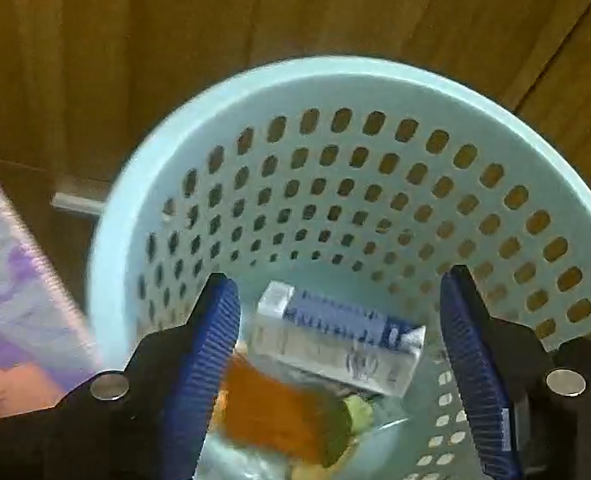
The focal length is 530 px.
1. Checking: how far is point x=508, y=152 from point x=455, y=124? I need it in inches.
1.5 inches
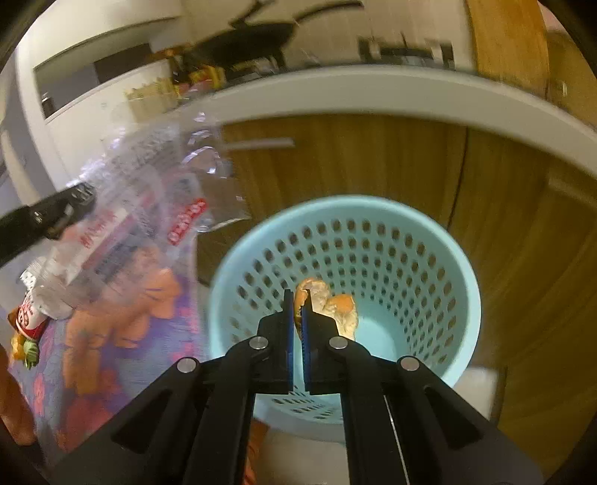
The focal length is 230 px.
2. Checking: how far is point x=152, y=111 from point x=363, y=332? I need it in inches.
38.2 inches
